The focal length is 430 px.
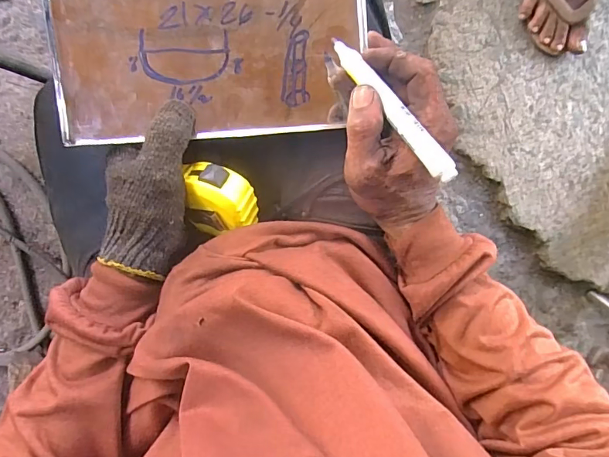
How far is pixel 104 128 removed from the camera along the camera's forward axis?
0.318 metres

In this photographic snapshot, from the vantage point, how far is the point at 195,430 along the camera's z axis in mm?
259

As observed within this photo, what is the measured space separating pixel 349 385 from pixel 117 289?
0.175 m

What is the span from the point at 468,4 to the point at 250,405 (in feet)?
2.107

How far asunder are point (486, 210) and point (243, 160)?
0.508 metres

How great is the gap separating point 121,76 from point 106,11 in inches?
1.94

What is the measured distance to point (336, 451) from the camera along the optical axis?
247 mm

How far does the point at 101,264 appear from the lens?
30.7 cm

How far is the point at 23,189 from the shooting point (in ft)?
1.923

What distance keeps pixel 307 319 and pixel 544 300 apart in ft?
2.130

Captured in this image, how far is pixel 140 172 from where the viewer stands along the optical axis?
11.55 inches

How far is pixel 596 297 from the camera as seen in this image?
0.779m

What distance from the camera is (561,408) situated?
29.7 cm

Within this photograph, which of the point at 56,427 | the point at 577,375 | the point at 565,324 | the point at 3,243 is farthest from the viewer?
the point at 565,324

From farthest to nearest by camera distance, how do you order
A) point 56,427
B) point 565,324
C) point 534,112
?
1. point 565,324
2. point 534,112
3. point 56,427

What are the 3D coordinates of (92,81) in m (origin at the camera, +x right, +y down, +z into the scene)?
(-0.162, -0.112, 0.311)

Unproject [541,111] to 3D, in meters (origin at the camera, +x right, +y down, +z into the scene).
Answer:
(0.368, -0.184, 0.694)

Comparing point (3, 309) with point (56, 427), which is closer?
point (56, 427)

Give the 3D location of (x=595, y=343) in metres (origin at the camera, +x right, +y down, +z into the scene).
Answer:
(0.516, 0.203, 0.825)

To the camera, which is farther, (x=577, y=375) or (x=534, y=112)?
(x=534, y=112)

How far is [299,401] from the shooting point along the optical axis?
271mm

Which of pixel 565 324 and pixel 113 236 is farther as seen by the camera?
pixel 565 324

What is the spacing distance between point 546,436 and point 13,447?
1.146ft
